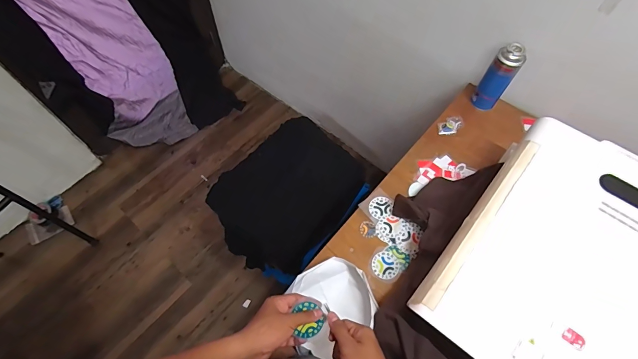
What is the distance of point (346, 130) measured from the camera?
5.931 ft

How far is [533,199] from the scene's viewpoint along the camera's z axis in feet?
2.07

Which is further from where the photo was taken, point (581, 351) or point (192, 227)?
point (192, 227)

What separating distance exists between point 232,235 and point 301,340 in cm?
52.7

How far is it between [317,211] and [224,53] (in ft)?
4.78

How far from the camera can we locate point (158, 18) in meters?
1.70

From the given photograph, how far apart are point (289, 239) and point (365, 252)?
36.7cm

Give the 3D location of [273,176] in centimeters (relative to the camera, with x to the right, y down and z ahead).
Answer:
(-14.6, -0.9, 107.5)

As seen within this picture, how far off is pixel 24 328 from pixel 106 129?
0.94 m

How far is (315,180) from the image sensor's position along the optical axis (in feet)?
3.60

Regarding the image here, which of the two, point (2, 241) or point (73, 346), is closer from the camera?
point (73, 346)

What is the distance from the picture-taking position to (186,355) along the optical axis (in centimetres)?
43.8

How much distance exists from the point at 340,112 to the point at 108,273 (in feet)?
4.39

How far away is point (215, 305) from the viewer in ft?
4.65

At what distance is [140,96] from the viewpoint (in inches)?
68.89

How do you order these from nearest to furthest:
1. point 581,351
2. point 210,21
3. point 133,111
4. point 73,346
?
point 581,351 → point 73,346 → point 133,111 → point 210,21

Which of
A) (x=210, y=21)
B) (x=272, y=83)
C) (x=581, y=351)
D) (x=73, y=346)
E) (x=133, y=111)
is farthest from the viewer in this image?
(x=272, y=83)

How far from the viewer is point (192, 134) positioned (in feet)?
6.12

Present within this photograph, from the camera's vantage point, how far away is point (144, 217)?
1.60m

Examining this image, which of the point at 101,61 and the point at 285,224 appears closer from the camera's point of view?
the point at 285,224

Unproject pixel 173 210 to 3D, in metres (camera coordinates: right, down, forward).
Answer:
(-0.704, 0.153, 1.620)

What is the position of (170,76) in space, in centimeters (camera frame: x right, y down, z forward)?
(-80.6, -56.1, 183.4)
